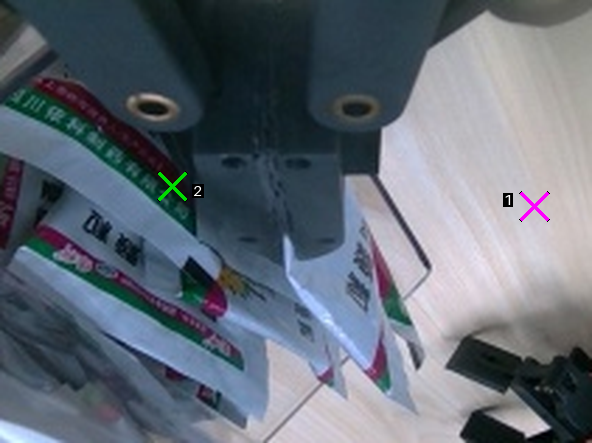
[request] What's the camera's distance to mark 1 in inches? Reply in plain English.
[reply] The distance from the camera to mark 1 is 12 inches.
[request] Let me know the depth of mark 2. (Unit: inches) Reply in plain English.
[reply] From where the picture was taken, mark 2 is about 6 inches away.
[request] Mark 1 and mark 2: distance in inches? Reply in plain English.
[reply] The vector from mark 1 to mark 2 has a length of 8 inches.
